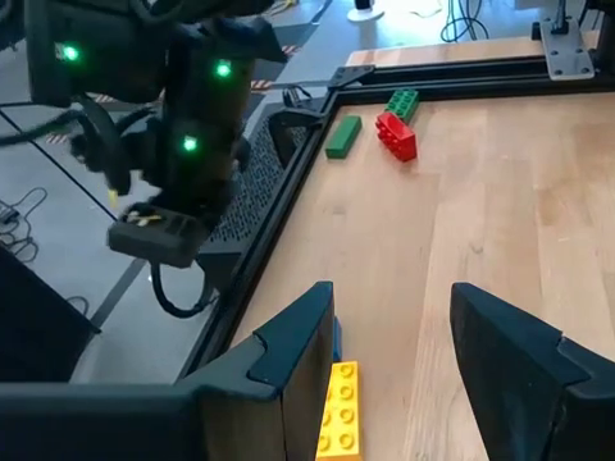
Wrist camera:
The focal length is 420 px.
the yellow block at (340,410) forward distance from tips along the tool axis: 126 mm.
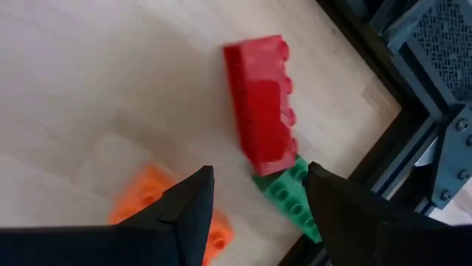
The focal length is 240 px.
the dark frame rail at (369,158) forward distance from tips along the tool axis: 61 mm.
